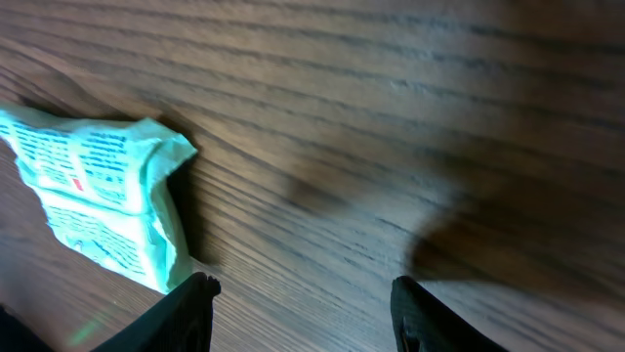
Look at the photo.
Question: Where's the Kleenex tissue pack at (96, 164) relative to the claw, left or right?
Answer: Left

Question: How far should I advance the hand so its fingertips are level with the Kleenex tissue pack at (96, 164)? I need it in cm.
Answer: 2.9 centimeters

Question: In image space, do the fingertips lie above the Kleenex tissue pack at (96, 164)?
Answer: No

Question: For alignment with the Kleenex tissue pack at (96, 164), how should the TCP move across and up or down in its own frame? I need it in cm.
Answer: Left 7.5 centimeters and up 2.8 centimeters

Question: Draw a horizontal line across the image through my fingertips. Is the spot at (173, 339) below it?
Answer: Yes

